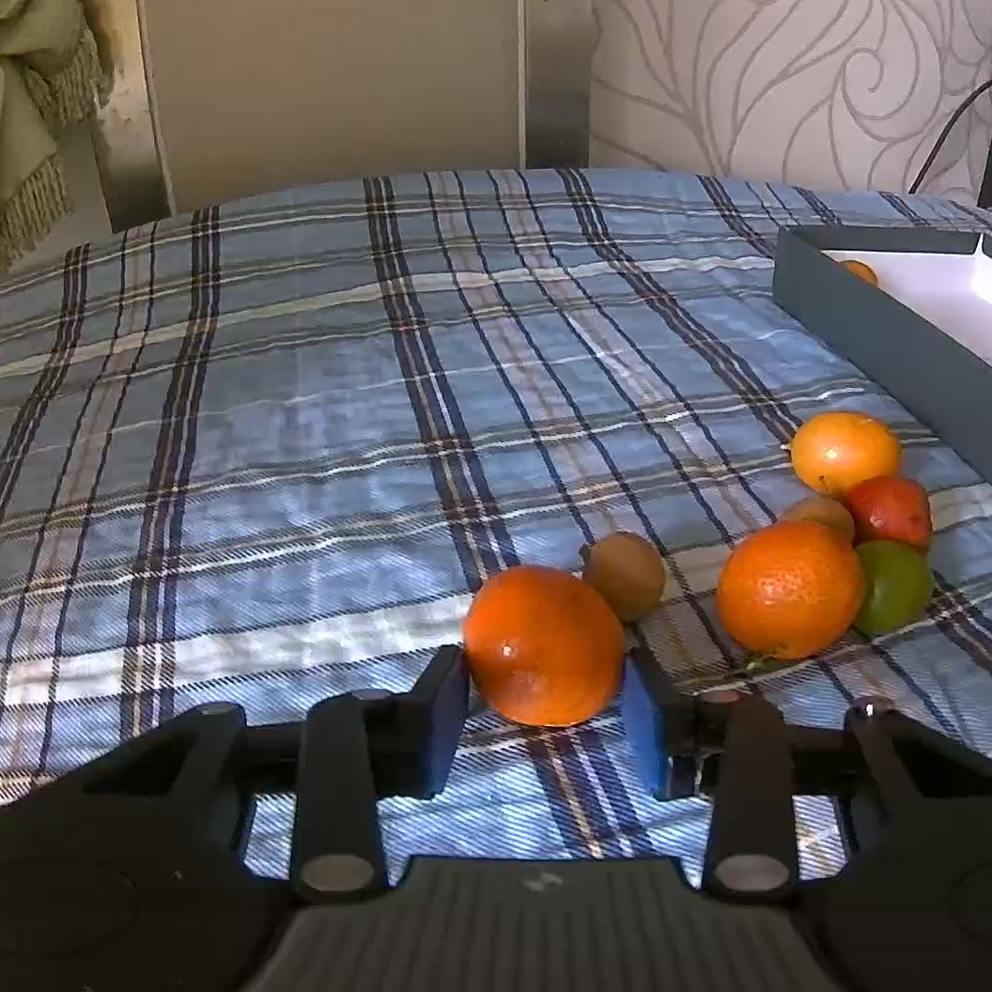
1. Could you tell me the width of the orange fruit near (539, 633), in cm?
3.5
